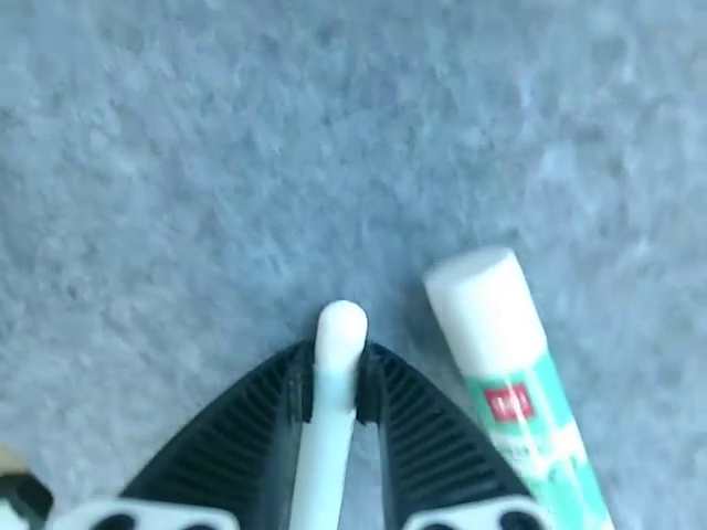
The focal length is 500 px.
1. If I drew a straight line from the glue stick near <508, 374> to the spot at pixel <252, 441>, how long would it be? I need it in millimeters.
52 millimeters.
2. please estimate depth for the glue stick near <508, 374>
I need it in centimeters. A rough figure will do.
10 centimeters.
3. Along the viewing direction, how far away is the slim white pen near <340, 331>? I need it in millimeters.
113 millimeters.
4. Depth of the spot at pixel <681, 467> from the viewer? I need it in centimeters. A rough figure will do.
13 centimeters.
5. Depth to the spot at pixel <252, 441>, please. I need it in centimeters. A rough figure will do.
9 centimeters.
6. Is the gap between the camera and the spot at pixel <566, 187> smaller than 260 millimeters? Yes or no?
Yes.
